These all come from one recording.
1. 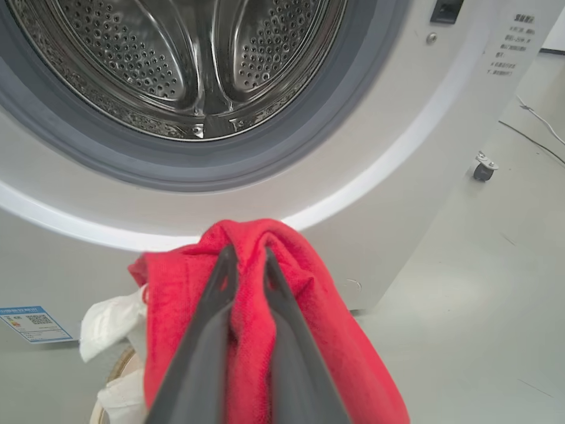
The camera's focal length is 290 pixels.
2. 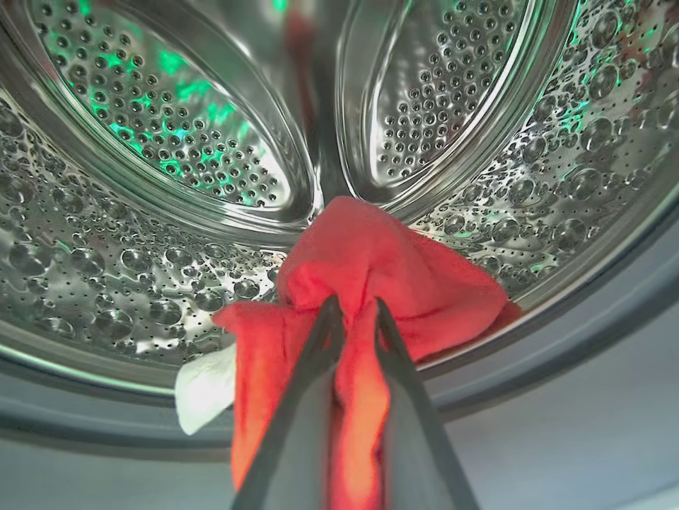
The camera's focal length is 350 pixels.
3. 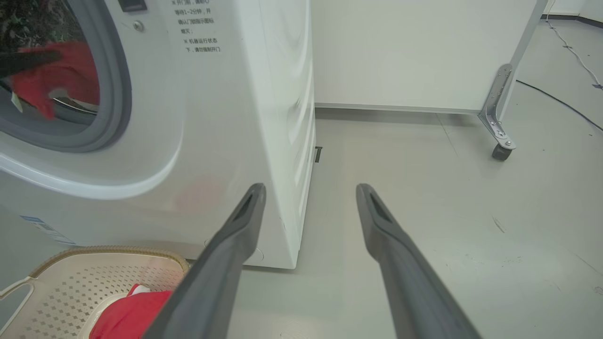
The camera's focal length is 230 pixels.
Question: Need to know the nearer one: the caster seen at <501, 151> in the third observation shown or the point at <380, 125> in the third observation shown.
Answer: The caster seen at <501, 151> in the third observation shown.

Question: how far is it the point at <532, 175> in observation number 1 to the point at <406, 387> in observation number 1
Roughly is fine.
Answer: Approximately 92 centimeters.

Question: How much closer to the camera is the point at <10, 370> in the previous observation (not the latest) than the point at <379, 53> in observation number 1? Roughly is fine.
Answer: 8 centimeters.

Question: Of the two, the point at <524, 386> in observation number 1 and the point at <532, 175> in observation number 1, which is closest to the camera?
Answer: The point at <524, 386> in observation number 1.

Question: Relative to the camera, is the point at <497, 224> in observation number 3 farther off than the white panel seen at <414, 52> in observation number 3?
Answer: No.

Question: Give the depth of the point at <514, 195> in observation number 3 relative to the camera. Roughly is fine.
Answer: Approximately 57 centimeters.

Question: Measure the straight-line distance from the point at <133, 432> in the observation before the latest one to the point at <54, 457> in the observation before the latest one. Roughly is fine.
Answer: Approximately 3 centimeters.

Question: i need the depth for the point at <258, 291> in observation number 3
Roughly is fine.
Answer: Approximately 43 centimeters.

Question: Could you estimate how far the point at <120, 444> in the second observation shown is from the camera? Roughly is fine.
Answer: Approximately 15 centimeters.

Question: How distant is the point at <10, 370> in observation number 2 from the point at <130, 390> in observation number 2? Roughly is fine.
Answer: Approximately 5 centimeters.

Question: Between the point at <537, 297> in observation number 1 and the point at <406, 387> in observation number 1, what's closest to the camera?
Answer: The point at <406, 387> in observation number 1.

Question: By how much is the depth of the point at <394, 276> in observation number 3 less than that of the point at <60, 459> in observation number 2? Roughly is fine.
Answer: 7 centimeters.

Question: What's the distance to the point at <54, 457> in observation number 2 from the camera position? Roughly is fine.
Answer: Approximately 13 centimeters.

